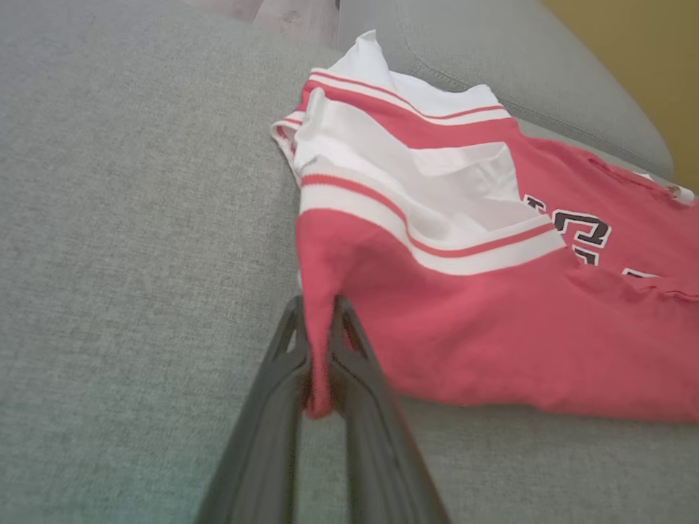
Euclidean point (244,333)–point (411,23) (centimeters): 59.2
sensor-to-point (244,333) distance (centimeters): 12.7
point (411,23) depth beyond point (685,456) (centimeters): 38.3
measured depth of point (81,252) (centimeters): 12.1
